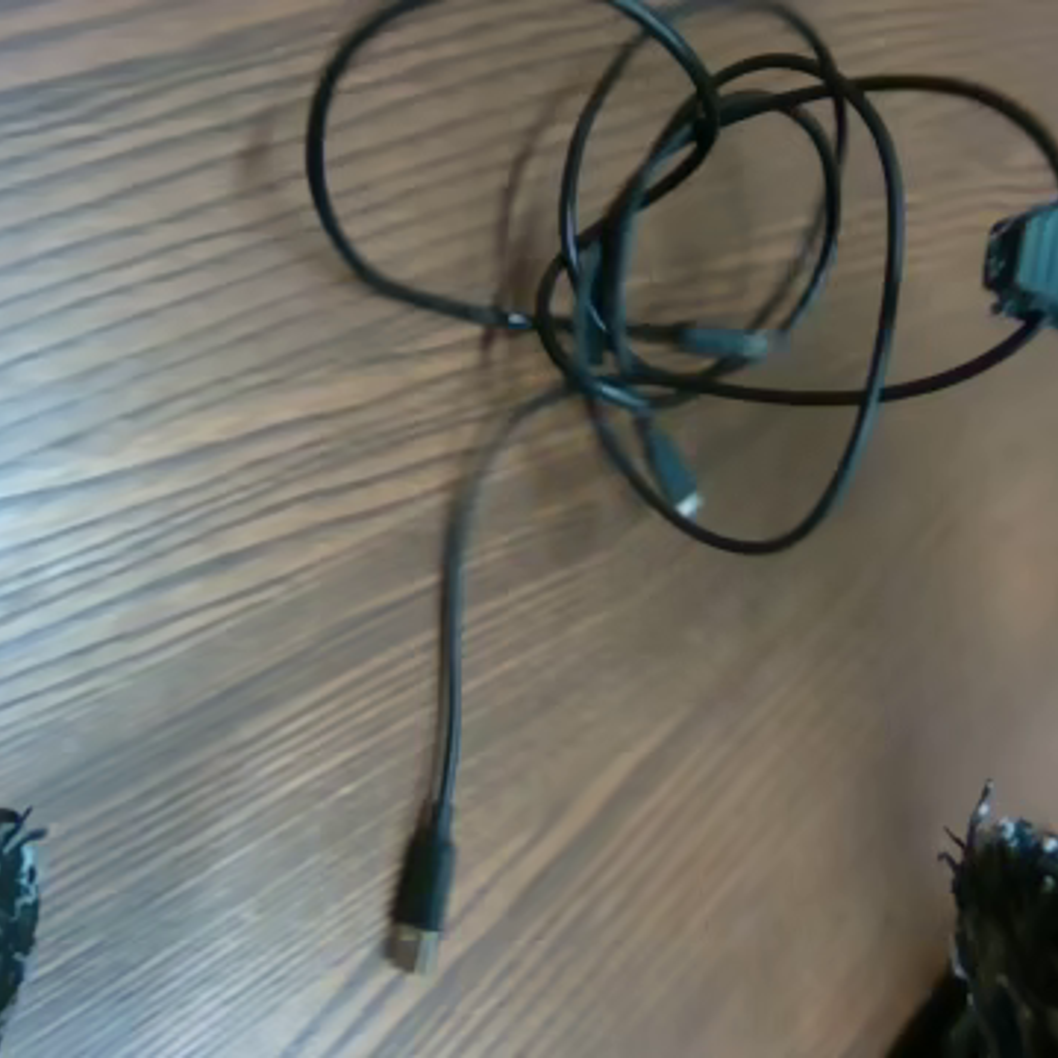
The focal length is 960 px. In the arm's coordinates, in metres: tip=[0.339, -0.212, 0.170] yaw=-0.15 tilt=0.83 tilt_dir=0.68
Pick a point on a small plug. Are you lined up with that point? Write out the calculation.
Small plug: pixel (421, 906)
Going straight down, the gripper lands at: (77, 730)
Error right in the image ~ 0.103 m
Error up in the image ~ -0.058 m
Image right, in the arm's axes = (cos(yaw), sin(yaw)) = (cos(-0.15), sin(-0.15)) = (0.989, -0.149)
Image up, in the arm's axes = (-sin(yaw), cos(yaw)) = (0.149, 0.989)
Move = error right * image right + error up * image up = 0.103 * (0.989, -0.149) + (-0.058) * (0.149, 0.989) = (0.093, -0.073) m
Target = tip + move = (0.339, -0.212) + (0.093, -0.073) = (0.432, -0.285) m
Length of the move = sqrt(0.093**2 + (-0.073)**2) = 0.118 m
Lined up (within 0.02 m)? 0.118 >= 0.02, so no
